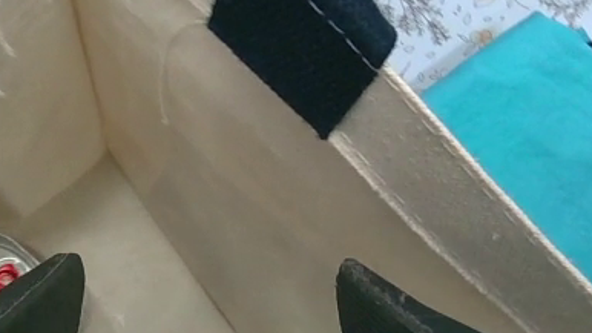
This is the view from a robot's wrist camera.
Under 20 centimeters from my fingertips to the canvas bag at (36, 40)? -> yes
